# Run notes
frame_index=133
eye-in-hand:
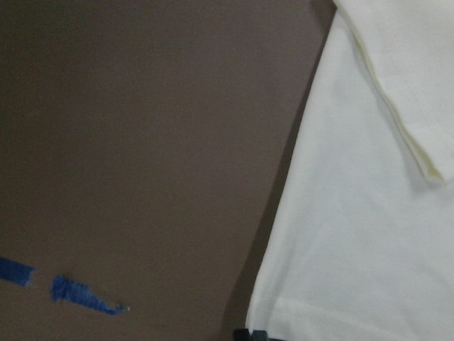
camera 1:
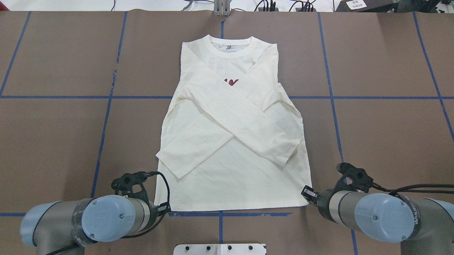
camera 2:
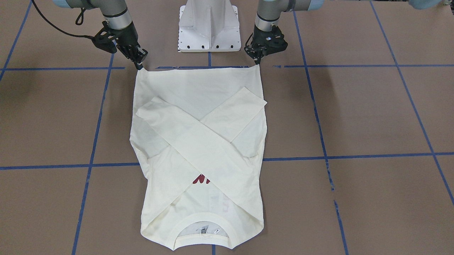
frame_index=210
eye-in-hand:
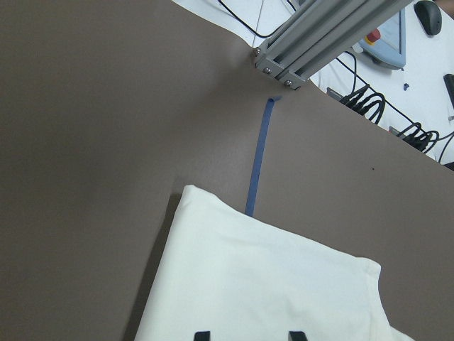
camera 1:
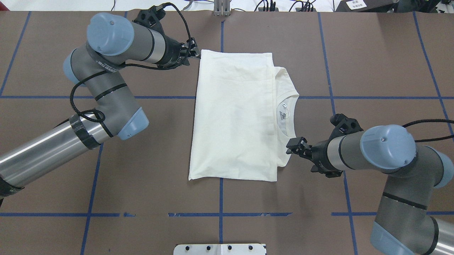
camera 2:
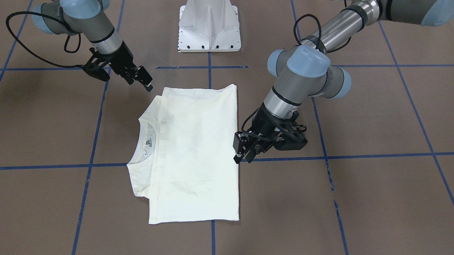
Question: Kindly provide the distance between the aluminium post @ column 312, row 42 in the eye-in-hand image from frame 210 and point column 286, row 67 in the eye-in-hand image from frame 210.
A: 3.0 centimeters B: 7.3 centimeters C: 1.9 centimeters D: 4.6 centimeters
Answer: D

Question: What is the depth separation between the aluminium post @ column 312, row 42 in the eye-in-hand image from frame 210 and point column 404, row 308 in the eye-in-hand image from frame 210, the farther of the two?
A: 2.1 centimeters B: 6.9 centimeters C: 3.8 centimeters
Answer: B

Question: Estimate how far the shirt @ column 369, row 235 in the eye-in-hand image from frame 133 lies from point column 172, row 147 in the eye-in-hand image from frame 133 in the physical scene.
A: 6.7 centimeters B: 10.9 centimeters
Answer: B

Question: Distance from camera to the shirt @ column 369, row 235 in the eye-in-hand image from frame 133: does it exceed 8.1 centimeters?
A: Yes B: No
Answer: A

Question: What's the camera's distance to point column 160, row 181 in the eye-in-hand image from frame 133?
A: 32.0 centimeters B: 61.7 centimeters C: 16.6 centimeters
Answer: C

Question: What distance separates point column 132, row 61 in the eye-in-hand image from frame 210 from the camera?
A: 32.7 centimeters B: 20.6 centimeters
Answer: A

